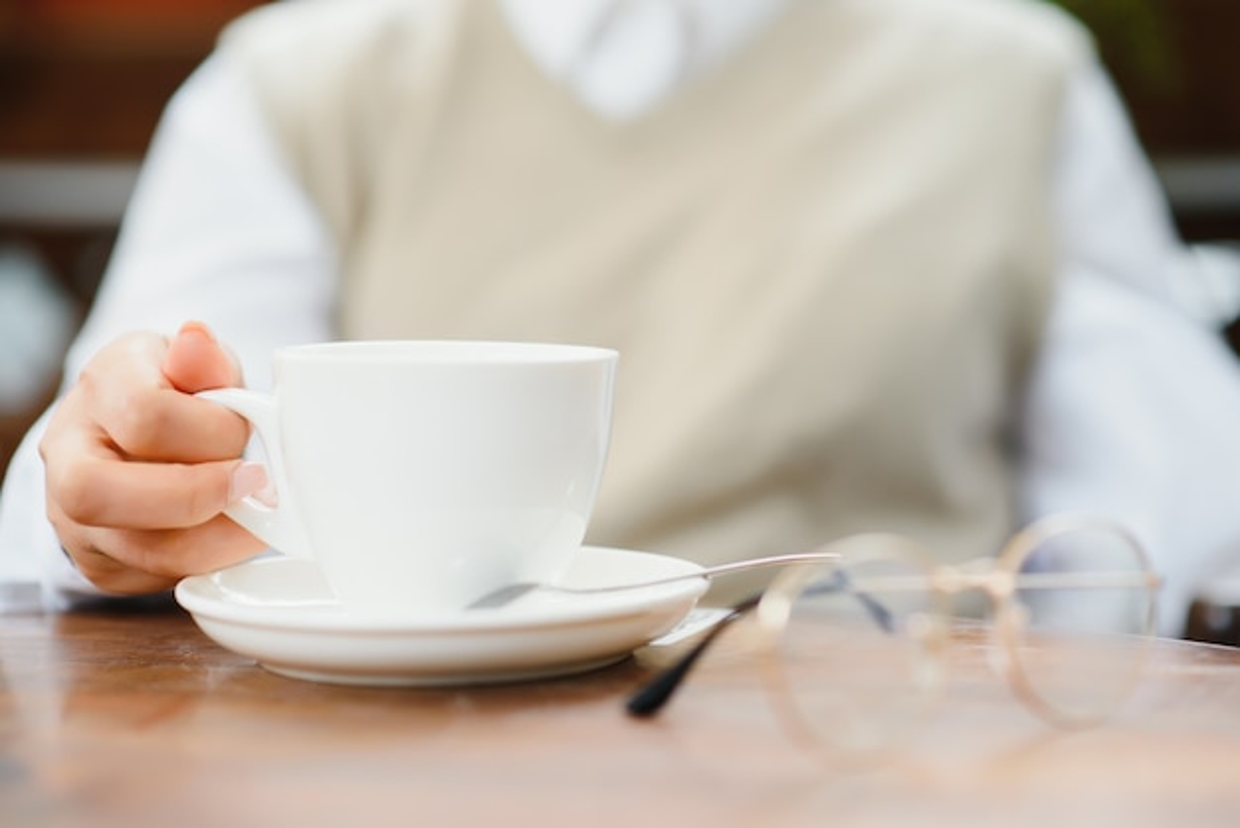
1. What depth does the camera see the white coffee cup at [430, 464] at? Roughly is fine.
I'd estimate 68 centimeters.
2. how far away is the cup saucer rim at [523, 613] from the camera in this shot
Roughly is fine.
Its depth is about 67 centimeters.
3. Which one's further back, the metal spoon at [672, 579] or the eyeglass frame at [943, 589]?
The metal spoon lies farther out.
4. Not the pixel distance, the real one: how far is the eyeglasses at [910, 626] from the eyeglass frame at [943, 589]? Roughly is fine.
It comes to 2 centimeters.
